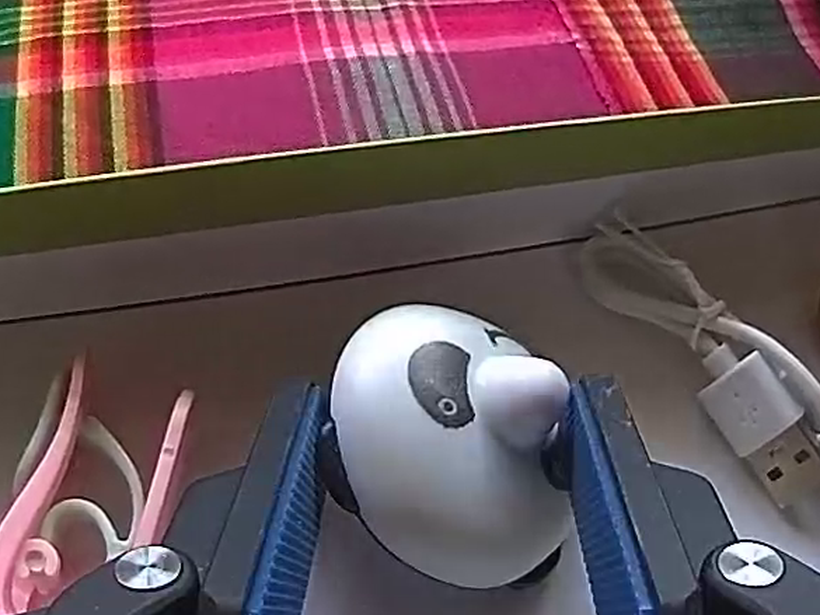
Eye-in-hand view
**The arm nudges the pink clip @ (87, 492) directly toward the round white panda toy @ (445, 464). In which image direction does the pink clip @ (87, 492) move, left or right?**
right

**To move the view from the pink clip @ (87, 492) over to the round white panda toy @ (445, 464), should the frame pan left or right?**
right

